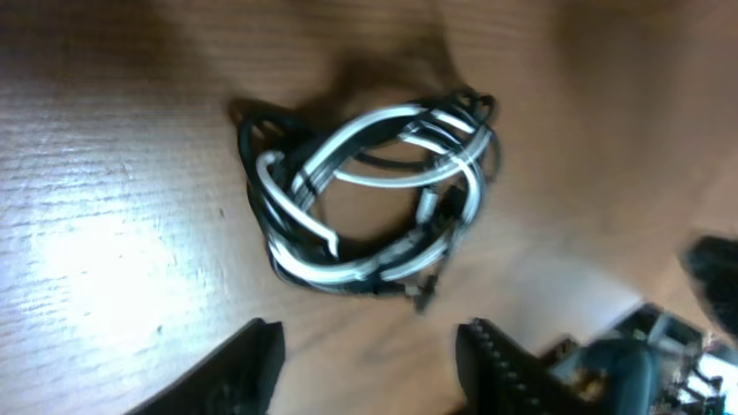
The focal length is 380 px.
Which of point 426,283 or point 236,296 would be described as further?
point 426,283

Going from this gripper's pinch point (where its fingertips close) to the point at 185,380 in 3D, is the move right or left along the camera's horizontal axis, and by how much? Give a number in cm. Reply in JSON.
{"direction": "left", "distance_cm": 3.1}

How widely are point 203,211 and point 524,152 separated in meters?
0.21

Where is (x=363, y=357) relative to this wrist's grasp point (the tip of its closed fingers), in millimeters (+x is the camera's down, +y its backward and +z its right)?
(69, -160, -4)

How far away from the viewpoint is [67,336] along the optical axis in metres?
0.14

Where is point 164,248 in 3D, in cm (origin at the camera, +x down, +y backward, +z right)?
(1.6, -14.5, -8.0)

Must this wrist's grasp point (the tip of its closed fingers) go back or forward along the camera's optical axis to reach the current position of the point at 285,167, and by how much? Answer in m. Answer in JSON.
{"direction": "forward", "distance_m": 0.050}

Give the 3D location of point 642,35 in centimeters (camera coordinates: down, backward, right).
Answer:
(-13.3, -28.6, 20.9)

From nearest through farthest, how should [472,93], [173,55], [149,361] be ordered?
[173,55]
[149,361]
[472,93]

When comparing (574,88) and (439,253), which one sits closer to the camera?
(439,253)

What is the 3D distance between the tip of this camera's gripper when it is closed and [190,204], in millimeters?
91

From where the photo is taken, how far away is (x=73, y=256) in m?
0.13

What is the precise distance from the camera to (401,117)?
0.487ft

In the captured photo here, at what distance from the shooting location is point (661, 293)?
0.75 meters

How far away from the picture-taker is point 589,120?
11.61 inches

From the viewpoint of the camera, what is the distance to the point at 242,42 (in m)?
0.13

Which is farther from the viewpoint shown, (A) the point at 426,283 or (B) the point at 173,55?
(A) the point at 426,283

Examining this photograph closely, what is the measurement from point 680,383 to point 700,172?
1.93 m

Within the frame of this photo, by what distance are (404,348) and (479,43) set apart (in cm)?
21.2

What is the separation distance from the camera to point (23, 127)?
0.11 metres

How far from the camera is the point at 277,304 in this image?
190 millimetres

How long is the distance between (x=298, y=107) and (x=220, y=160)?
3.7 cm

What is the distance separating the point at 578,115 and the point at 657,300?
0.69 meters

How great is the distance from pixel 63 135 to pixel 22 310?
64 mm

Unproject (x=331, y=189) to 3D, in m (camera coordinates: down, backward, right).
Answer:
(-0.009, -0.179, -0.019)

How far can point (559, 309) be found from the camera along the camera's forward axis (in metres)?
0.45

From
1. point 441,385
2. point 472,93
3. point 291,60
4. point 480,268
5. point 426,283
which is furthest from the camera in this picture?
point 441,385
